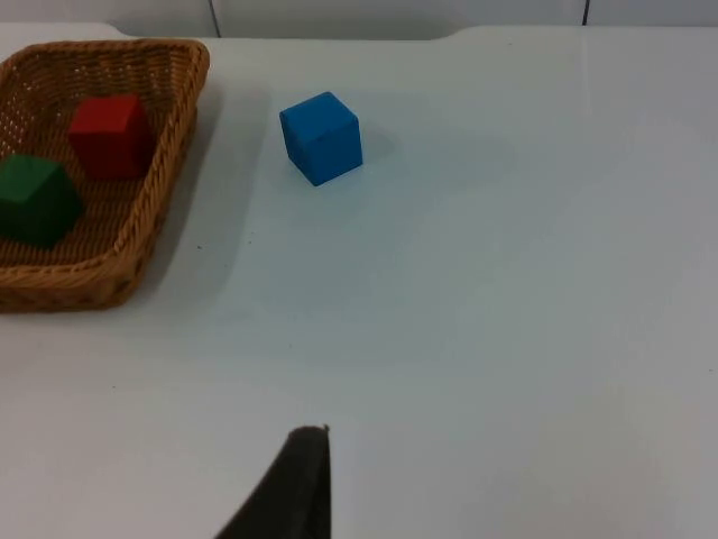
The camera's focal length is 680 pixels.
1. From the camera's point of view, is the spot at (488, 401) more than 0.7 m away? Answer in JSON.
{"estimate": false}
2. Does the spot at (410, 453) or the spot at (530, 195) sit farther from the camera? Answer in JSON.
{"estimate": "spot at (530, 195)"}
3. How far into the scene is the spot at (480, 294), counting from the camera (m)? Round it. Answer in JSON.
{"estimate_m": 0.49}
